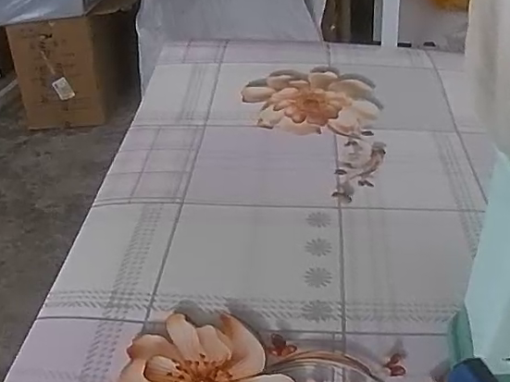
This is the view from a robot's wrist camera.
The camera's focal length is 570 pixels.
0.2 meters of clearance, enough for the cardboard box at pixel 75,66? no
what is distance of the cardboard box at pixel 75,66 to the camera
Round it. 1.4 meters
